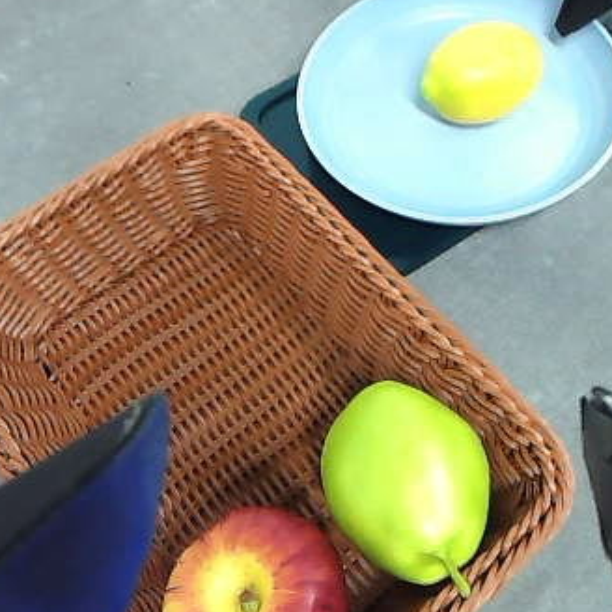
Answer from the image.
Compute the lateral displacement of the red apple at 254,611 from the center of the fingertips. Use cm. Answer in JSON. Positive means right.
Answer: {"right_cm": -4.7}
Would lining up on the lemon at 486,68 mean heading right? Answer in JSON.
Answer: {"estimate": true}
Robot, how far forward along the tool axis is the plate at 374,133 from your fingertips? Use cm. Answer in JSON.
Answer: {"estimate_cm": 41.2}
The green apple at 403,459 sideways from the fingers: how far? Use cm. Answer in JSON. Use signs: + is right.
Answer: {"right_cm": 1.1}
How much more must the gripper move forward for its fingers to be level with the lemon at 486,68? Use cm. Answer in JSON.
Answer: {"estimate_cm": 38.3}
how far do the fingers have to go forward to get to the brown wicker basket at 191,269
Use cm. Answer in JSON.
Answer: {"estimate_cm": 33.6}
